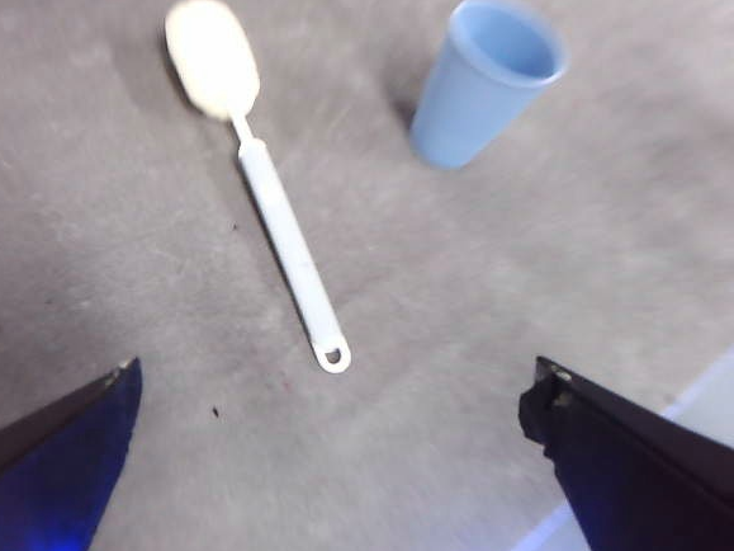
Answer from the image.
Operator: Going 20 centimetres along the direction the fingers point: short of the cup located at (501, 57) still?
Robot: Yes.
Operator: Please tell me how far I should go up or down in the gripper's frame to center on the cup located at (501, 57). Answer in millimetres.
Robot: Move 64 millimetres up.
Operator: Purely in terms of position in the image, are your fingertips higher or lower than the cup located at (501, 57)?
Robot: In the image, the fingertips appear lower than the cup located at (501, 57).
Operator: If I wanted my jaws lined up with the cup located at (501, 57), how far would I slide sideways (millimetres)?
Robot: 119 millimetres right, roughly.
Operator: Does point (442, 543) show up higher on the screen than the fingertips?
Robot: No.
